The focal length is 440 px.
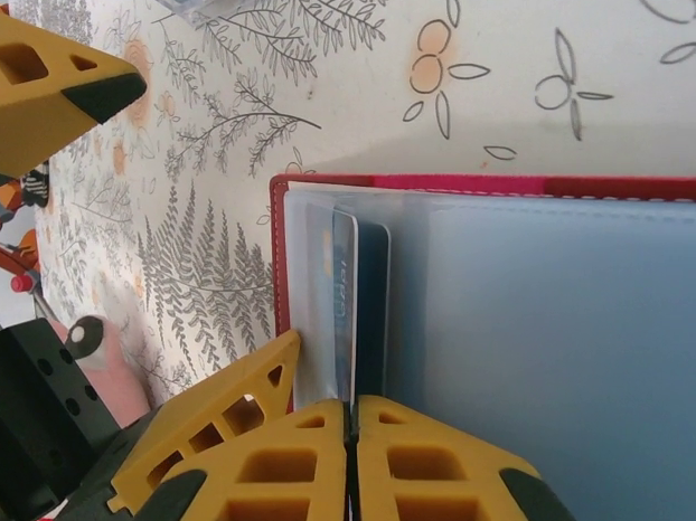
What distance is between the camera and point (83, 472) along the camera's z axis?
136 millimetres

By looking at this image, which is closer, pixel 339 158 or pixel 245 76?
pixel 339 158

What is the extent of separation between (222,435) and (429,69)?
11.0cm

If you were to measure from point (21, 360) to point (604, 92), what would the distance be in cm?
17.1

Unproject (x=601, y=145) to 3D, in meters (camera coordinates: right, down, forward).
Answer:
(0.047, -0.021, 0.080)

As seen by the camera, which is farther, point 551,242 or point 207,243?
point 207,243

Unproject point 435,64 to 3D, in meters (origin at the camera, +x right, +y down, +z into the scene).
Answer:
(0.021, -0.046, 0.103)

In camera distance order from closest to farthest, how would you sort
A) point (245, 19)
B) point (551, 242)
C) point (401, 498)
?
point (401, 498)
point (551, 242)
point (245, 19)

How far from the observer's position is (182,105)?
7.95 inches

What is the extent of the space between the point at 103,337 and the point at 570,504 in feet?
0.861

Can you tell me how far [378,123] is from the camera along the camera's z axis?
0.118 meters

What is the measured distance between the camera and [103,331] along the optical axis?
26.7 centimetres

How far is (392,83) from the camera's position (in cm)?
11.3

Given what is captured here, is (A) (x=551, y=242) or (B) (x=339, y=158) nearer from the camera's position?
(A) (x=551, y=242)

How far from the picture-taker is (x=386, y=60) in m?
0.114

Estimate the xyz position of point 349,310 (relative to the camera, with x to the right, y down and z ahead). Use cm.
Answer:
(0.0, 1.3, 11.6)

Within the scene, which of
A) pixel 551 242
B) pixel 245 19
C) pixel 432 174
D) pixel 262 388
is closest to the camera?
pixel 551 242

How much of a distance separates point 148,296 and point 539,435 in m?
0.242

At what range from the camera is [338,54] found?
0.413 feet

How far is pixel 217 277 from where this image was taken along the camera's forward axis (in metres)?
0.199

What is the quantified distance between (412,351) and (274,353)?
0.149 feet

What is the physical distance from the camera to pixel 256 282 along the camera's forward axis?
6.89 inches

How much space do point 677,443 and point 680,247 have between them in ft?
0.108
